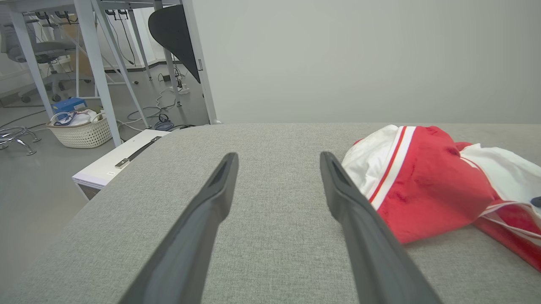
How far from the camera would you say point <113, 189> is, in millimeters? about 323 millimeters
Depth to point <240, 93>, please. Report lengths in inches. about 27.0 inches
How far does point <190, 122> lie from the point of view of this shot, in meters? about 1.364 meters
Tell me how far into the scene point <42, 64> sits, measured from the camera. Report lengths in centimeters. about 199.2 centimeters
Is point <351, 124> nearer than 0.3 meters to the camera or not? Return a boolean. false
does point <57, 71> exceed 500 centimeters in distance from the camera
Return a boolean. false
